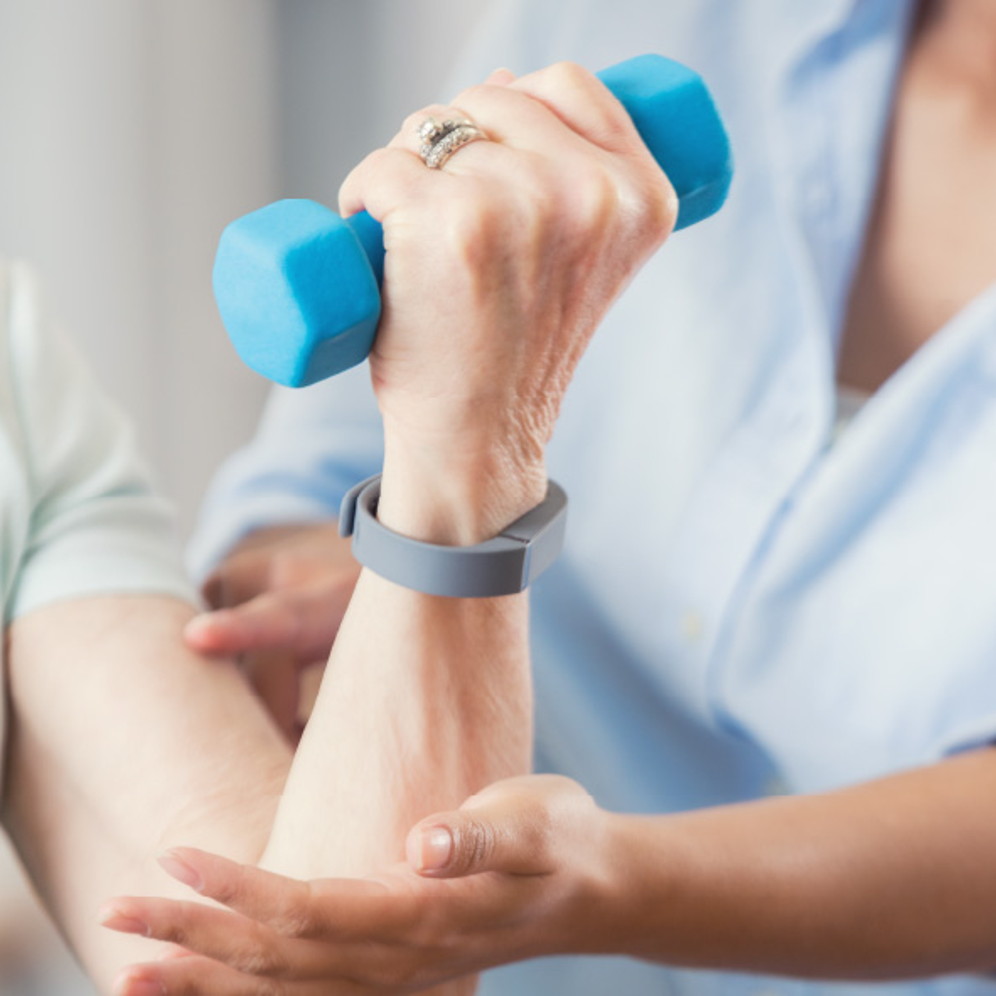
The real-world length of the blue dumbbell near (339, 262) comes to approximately one hundred eighty millimetres.
